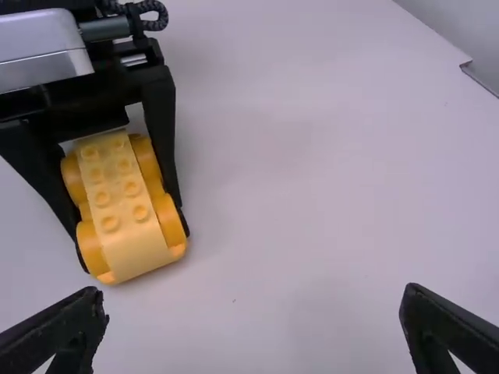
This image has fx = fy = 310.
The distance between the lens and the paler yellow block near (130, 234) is 0.163 meters.
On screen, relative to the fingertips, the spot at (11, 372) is lower.
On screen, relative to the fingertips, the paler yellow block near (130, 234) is higher.
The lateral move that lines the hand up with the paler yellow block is 0.065 meters left.
